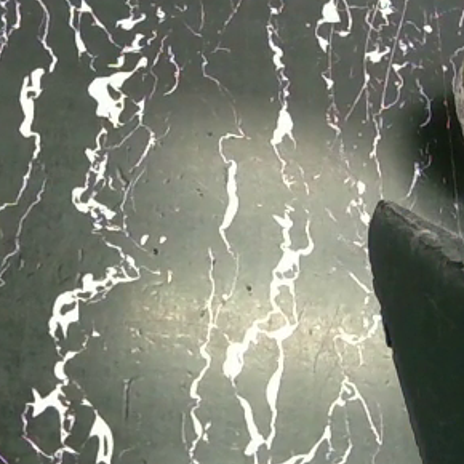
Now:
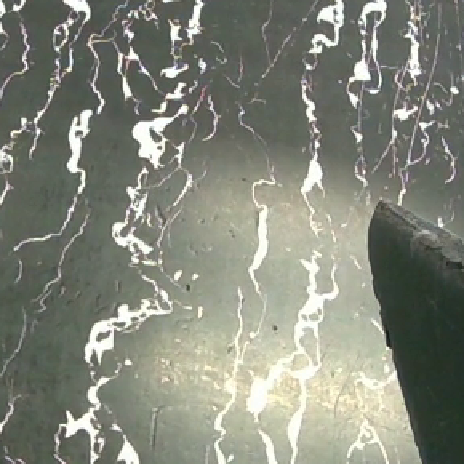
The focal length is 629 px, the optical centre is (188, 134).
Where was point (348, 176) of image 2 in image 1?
[319, 125]
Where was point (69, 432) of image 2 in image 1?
[37, 411]
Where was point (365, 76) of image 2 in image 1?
[334, 17]
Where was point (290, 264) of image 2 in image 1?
[262, 221]
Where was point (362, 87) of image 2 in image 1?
[331, 29]
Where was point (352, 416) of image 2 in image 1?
[333, 374]
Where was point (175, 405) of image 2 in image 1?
[147, 375]
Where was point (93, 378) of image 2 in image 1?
[59, 353]
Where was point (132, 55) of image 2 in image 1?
[84, 7]
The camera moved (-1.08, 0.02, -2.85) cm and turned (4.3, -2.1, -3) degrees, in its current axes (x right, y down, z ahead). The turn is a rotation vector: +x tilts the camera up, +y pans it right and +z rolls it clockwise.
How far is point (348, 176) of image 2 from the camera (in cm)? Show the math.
Match in image 1: (319, 125)
Lens distortion: small
Without the rotation = (319, 125) rotated by (-4.3, 2.1, 3) degrees = (343, 180)
Disparity in x = 343 - 348 = -5 px, too small to triangulate
Estimated depth ≈ 47.2 cm
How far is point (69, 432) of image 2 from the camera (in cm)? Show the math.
Match in image 1: (37, 411)
Lens distortion: small
Without the rotation = (37, 411) rotated by (-4.3, 2.1, 3) degrees = (40, 459)
Disparity in x = 40 - 69 = -29 px
Pixels from centre = 40 - 188 = -148 px
Depth = (focal length × move right - pixels from centre × move ahead) / disparity = (629 × (-1.08) - (-148) × (-2.85)) / (-29) = (-679.32 - 421.8) / (-29) = -1101.12 / (-29) = 38.0 cm
